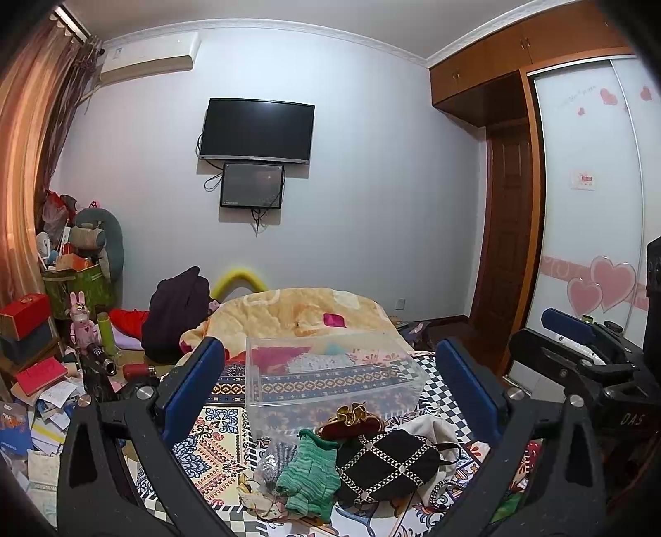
Query: Which would the camera see as farther away: the surface at <163, 211> or the surface at <381, 150>?
Result: surface at <381, 150>
Query: closer one? the surface at <197, 138> / the surface at <430, 143>
Result: surface at <197, 138>
Query: Under 9 ft from the camera, the surface at <226, 159>?
Result: Yes.
Query: Estimate how far from the lens the surface at <374, 298> is. Use feet. No need to be exact.
Result: 7
Query: What is the depth value of the surface at <509, 375>? Use feet. No need to be exact.
Result: 4
